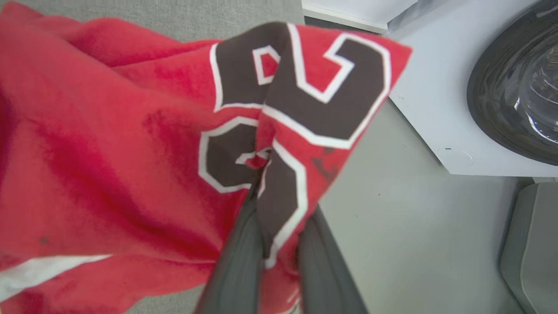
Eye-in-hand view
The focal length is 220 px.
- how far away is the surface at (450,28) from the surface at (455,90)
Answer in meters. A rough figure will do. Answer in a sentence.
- The surface at (455,90) and the surface at (450,28) are 0.18 m apart.
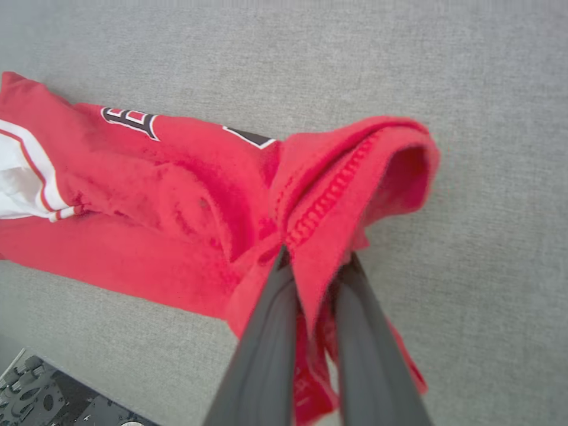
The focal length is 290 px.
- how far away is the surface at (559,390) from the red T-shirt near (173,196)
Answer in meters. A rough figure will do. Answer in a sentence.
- The red T-shirt near (173,196) and the surface at (559,390) are 0.24 m apart.
